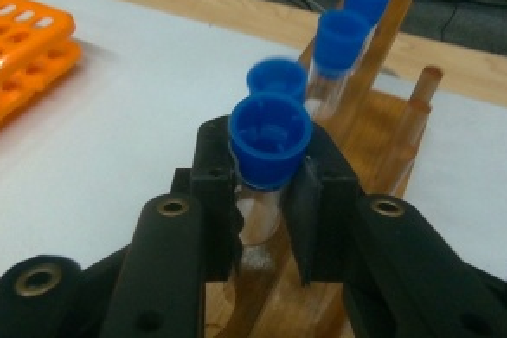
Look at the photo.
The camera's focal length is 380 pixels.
depth relative to the camera, the blue-capped tube @ x=345, y=28 vs the blue cap @ x=270, y=127: farther or closer?
A: farther
B: closer
Answer:
A: farther
For horizontal centring in the photo, must the blue-capped tube @ x=345, y=28 travel left or right?
A: left
B: right
Answer:
A: left
Is the blue cap @ x=270, y=127 down or up from the blue-capped tube @ x=345, y=28 as it appears in the image?
A: up
B: down
Answer:
B: down
Can you confirm whether the blue cap @ x=270, y=127 is narrower than 4 cm?
A: No
B: Yes
Answer:
B: Yes
